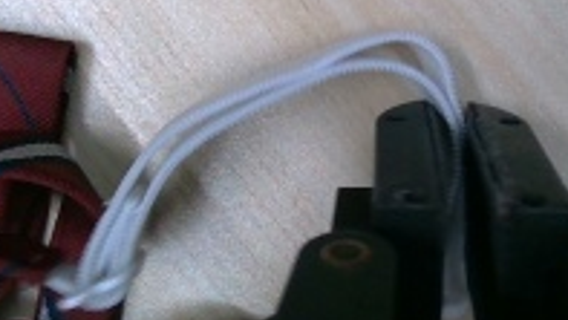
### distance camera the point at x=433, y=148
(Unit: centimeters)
8

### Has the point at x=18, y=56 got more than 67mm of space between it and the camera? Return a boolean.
true

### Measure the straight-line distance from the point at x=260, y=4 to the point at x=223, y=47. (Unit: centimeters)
1

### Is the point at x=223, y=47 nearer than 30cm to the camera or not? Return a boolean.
true

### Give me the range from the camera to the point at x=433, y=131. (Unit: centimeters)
8

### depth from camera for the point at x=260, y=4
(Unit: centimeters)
11

